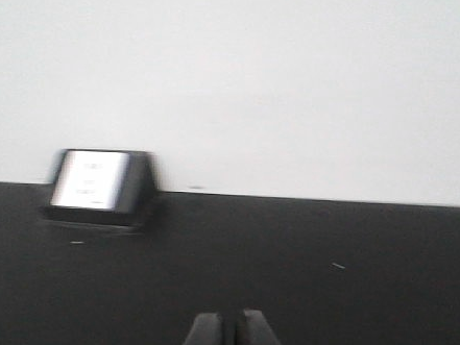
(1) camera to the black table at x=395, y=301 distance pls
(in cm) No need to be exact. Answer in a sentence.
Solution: Seen from the camera, the black table at x=395, y=301 lies at a depth of 54 centimeters.
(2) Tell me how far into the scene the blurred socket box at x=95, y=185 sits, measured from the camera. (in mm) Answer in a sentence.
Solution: In camera coordinates, the blurred socket box at x=95, y=185 has a depth of 729 millimeters.
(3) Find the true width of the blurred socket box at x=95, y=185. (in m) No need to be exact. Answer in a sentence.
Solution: The blurred socket box at x=95, y=185 has a width of 0.16 meters.
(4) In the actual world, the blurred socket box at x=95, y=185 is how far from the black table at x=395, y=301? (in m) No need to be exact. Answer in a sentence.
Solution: The Euclidean distance from the blurred socket box at x=95, y=185 to the black table at x=395, y=301 measures 0.43 meters.
